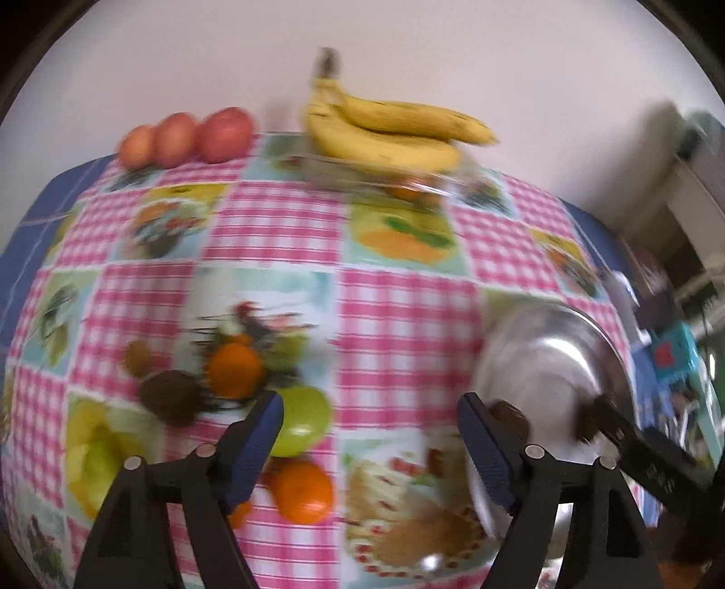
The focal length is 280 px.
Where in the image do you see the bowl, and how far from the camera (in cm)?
[543,357], 22.1 cm

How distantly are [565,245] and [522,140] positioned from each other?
0.591ft

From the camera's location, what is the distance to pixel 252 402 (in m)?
0.17

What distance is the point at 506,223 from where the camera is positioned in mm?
309

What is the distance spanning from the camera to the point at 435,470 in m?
0.17

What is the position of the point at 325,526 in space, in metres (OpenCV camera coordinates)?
(-0.027, 0.132, 0.139)

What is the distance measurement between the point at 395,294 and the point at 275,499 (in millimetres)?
169

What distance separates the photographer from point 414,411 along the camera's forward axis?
0.18 meters

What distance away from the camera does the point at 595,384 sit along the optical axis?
21.8cm

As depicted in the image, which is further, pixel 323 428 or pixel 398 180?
pixel 398 180

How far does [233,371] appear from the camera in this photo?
14.8 centimetres

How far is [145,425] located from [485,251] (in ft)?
1.11

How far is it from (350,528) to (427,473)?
0.07 meters

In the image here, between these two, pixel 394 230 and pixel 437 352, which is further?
pixel 394 230

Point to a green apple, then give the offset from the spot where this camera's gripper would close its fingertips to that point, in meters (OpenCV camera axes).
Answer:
(301, 421), offset (-0.035, 0.020, 0.009)

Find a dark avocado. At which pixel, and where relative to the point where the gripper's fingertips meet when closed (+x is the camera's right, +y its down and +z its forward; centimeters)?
[169, 400], offset (-11.9, 1.5, 0.1)

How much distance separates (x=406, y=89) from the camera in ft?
0.90

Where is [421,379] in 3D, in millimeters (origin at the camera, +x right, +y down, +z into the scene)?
(39, 44, 196)

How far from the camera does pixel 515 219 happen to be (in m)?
0.32

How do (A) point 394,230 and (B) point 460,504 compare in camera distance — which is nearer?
(B) point 460,504
